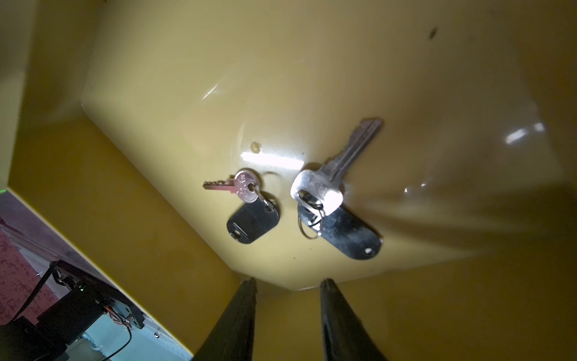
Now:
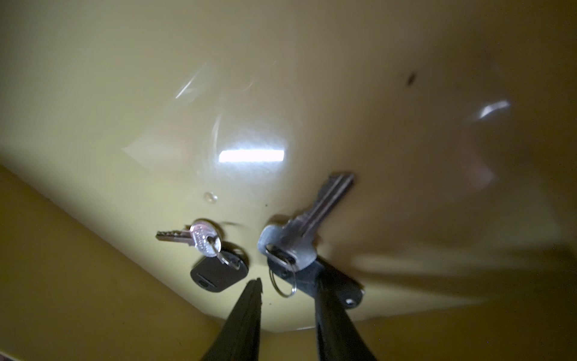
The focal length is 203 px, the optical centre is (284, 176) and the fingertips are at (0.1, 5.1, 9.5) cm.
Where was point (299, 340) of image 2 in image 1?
[315, 301]
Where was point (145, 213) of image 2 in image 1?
[197, 164]
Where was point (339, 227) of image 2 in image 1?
[363, 174]
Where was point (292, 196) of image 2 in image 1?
[325, 144]
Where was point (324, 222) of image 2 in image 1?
[351, 167]
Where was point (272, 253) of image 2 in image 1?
[303, 199]
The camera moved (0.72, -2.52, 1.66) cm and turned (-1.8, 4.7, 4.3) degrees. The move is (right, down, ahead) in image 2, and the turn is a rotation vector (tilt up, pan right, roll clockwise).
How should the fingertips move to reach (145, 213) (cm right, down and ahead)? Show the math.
In image 1: (197, 164)
Lens distortion: small
Corrected for the turn = (197, 164) rotated by (1.8, -4.7, -4.3) degrees = (175, 164)
Shift in y = 164 - 213 = -49 px
Pixels from centre = 164 - 176 = -12 px
Depth = (focal length * move down - pixels from centre * move ahead) / shift = (203 * (-2.52) - (-12) * 1.66) / (-49) = (-511.56 - (-19.92)) / (-49) = -491.64 / (-49) = 10.0 cm
Right of the camera = (x - centre x) * depth / focal length = (145 - 284) * 10.0 / 203 = -6.8 cm
Down from the camera = (y - centre y) * depth / focal length = (213 - 176) * 10.0 / 203 = 1.8 cm
Offset = (right, down, depth) - fingertips = (-6.8, 1.8, 10.0) - (0.1, 5.1, 9.5) = (-6.9, -3.3, 0.5) cm
Between the fingers? no
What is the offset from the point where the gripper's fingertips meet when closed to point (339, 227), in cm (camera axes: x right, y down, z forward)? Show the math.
In image 1: (363, 174)
Lens distortion: small
Corrected for the turn = (363, 174) rotated by (1.8, -4.7, -4.3) degrees = (344, 163)
Shift in y = 163 - 227 = -64 px
Pixels from centre = 163 - 176 = -13 px
Depth = (focal length * move down - pixels from centre * move ahead) / shift = (203 * (-2.52) - (-13) * 1.66) / (-64) = (-511.56 - (-21.58)) / (-64) = -489.98 / (-64) = 7.7 cm
Right of the camera = (x - centre x) * depth / focal length = (339 - 284) * 7.7 / 203 = 2.1 cm
Down from the camera = (y - centre y) * depth / focal length = (227 - 176) * 7.7 / 203 = 1.9 cm
Offset = (right, down, depth) - fingertips = (2.1, 1.9, 7.7) - (0.1, 5.1, 9.5) = (2.0, -3.2, -1.8) cm
Between the fingers? no
